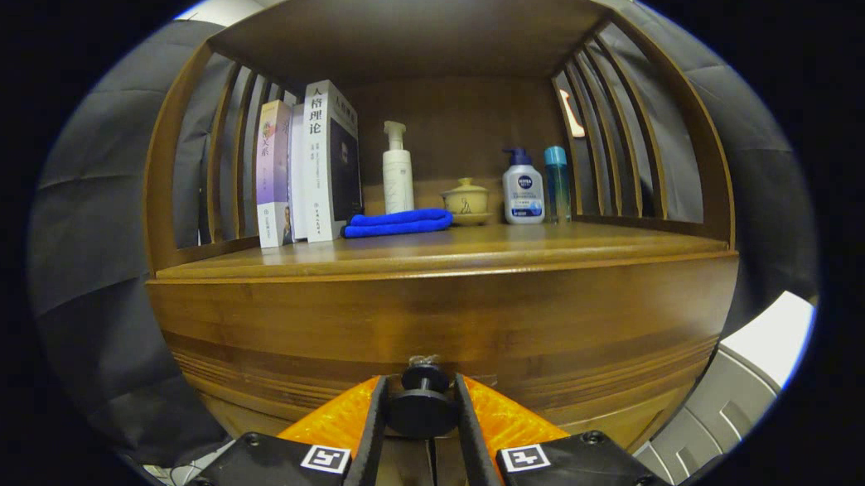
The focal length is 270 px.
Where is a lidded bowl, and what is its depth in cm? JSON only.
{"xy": [466, 201], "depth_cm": 38.2}
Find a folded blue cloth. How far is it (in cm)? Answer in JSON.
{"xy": [398, 222], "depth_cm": 33.0}
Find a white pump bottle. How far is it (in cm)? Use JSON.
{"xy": [398, 170], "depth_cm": 36.8}
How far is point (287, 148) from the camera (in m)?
0.308
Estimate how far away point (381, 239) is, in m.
0.278
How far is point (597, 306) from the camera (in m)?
0.131
